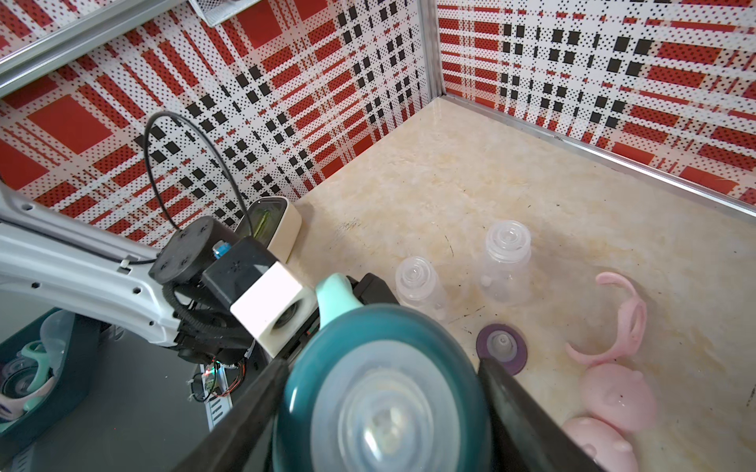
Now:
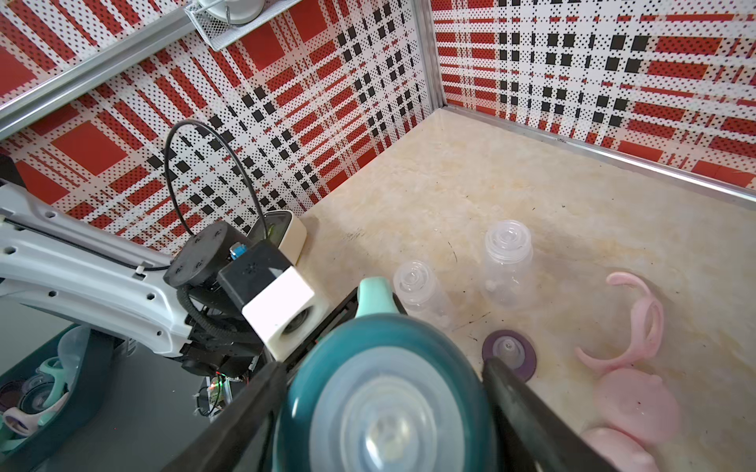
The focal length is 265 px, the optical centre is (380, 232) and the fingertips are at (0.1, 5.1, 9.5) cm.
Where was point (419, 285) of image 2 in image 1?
[421, 281]
